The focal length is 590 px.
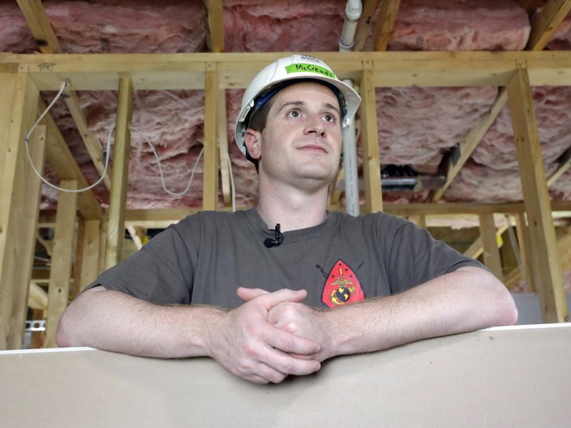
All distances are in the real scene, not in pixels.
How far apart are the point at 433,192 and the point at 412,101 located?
154 centimetres

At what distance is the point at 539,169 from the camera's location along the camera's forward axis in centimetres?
270

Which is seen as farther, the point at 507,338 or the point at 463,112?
the point at 463,112

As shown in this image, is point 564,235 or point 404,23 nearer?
point 404,23

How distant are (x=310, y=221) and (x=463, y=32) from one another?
1.87 m

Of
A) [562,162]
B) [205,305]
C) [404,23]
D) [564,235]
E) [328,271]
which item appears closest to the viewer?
[205,305]

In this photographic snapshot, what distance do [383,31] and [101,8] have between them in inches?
54.6

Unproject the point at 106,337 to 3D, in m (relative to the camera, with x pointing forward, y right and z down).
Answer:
(1.08, -0.33, 0.22)

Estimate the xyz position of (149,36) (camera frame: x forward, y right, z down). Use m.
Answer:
(3.01, -0.69, -0.90)

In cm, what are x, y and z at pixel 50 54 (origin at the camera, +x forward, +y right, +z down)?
(291, -115, -78)

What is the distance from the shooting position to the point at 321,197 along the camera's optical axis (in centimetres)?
166

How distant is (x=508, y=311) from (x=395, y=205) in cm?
405

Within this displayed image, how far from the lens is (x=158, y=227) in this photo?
5.61 meters

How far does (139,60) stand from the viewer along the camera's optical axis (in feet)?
9.36

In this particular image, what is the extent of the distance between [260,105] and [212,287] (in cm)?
70

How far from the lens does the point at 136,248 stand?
631cm

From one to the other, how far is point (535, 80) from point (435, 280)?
2.29m

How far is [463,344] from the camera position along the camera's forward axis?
37.3 inches

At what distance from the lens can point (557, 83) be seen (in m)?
3.09

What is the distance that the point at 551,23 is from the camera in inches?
112

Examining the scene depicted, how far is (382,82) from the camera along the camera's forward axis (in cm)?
302

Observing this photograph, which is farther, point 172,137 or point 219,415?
point 172,137

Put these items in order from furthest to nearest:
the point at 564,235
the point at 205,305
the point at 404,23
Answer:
the point at 564,235
the point at 404,23
the point at 205,305
